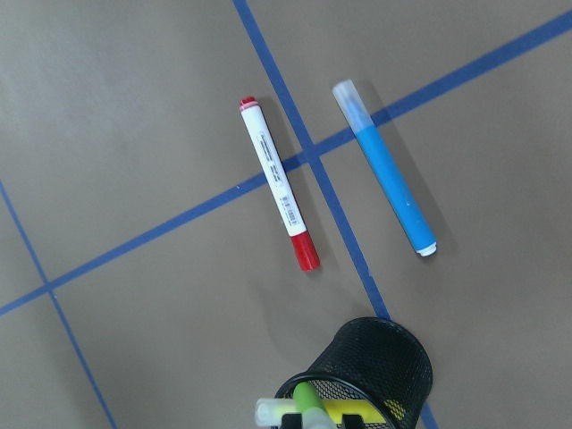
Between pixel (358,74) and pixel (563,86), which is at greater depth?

Pixel (358,74).

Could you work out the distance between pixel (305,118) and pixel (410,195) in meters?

Looks like 0.098 m.

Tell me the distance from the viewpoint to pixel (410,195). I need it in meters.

It's about 0.287 m away.

